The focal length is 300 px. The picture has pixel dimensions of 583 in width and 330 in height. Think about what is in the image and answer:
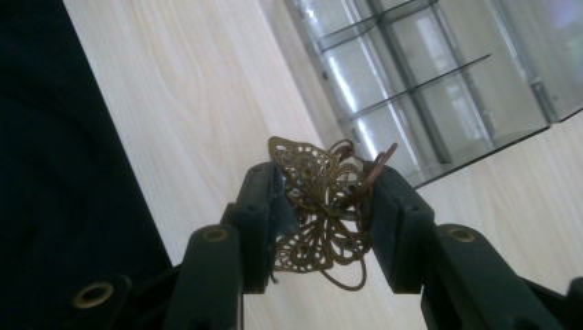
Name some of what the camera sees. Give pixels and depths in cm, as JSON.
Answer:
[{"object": "brass filigree butterfly ornament", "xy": [316, 206], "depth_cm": 10.4}, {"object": "compartment box", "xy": [442, 83], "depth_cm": 23.7}]

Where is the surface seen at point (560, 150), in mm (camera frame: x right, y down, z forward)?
(221, -12, 244)

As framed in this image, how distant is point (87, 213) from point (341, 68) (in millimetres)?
241

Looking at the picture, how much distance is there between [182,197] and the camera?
0.233 meters

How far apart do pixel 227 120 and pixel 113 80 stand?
9.5 centimetres

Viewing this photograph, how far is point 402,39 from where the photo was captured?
0.779 feet

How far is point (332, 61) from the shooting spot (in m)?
0.236

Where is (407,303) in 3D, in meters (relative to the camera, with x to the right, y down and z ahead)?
(0.093, 0.110, 0.237)

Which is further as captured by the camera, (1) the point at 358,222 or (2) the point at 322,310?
(2) the point at 322,310

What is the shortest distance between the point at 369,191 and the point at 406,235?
0.080ft

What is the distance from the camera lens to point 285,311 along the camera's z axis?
0.766 feet

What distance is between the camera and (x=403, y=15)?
0.775 ft

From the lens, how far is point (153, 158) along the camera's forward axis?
23.3cm

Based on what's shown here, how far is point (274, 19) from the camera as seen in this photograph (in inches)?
9.29

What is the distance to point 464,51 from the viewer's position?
238 millimetres

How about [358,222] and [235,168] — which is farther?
[235,168]

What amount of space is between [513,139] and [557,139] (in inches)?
1.79
